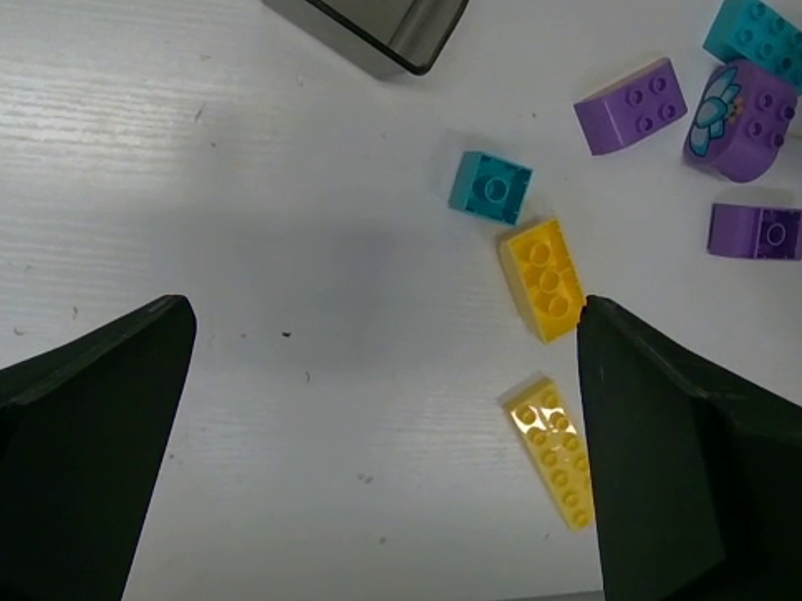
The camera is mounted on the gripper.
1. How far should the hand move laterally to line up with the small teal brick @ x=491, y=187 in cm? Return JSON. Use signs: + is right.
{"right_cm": 5.7}
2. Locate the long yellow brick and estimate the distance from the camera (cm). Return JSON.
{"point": [554, 447], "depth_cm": 37.7}
